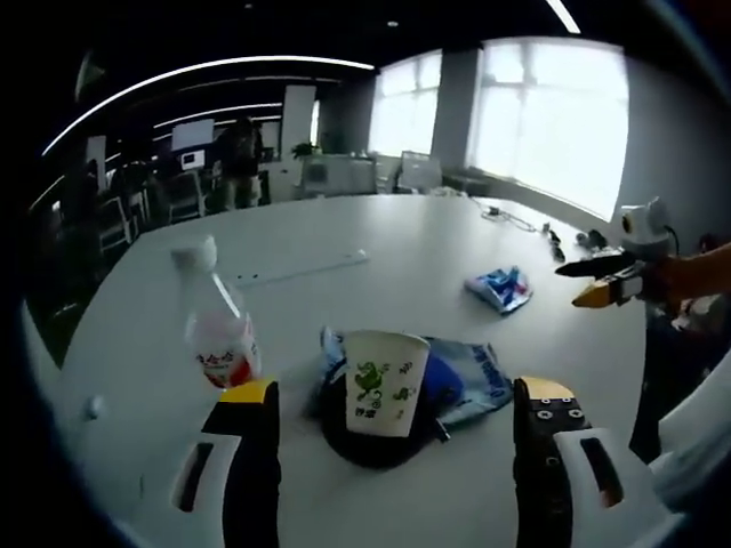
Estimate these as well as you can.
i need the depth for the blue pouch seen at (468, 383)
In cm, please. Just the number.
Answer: 25.1
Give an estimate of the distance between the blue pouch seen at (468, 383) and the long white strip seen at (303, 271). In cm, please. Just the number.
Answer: 34.3
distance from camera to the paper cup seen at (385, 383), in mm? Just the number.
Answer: 168
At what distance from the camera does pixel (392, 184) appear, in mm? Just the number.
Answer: 2312
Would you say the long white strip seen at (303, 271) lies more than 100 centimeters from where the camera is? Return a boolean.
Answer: False
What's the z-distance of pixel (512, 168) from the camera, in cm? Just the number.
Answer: 207.3
